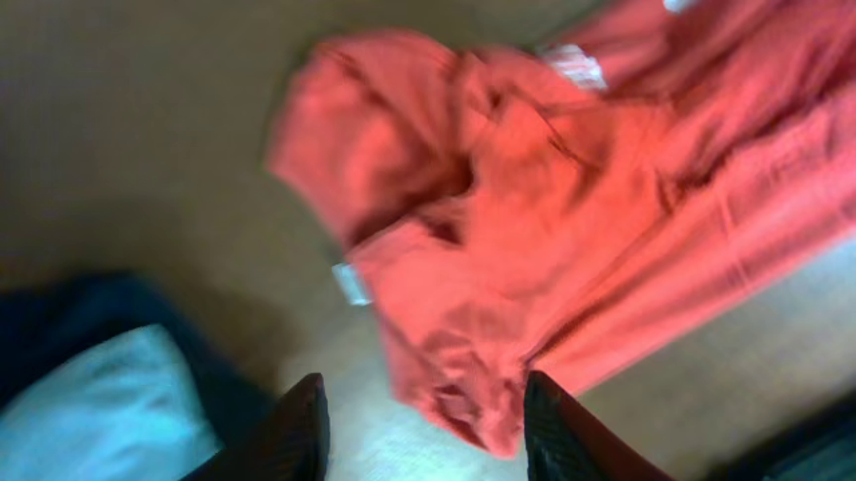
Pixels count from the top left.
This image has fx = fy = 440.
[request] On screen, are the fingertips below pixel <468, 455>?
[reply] No.
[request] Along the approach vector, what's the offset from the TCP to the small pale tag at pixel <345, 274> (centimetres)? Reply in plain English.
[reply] To be level with the small pale tag at pixel <345, 274>, the gripper must still advance 20.1 cm.
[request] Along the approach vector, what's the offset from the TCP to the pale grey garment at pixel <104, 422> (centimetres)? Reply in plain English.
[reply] To be level with the pale grey garment at pixel <104, 422>, the gripper must still advance 10.4 cm.
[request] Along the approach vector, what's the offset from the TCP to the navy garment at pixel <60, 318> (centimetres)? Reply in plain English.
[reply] To be level with the navy garment at pixel <60, 318>, the gripper must still advance 15.6 cm.
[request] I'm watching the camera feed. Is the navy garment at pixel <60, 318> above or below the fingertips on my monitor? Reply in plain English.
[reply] In the frame, the navy garment at pixel <60, 318> is above the fingertips.
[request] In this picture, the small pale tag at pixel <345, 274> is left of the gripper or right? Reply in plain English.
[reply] In this image, the small pale tag at pixel <345, 274> sits on the gripper's left.
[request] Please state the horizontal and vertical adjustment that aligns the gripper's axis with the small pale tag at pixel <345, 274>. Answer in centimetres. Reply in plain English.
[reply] The sideways and vertical offset from the gripper's axis to the small pale tag at pixel <345, 274> is 6.1 cm left and 8.8 cm down.
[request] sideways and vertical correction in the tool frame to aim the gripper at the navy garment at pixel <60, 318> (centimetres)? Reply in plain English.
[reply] The in-plane displacement from the gripper axis to the navy garment at pixel <60, 318> amounts to 23.9 cm left and 9.5 cm down.
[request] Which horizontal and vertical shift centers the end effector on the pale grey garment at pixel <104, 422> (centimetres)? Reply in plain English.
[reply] The gripper is lined up with the pale grey garment at pixel <104, 422> once it moves 18.6 cm left and 13.0 cm down.
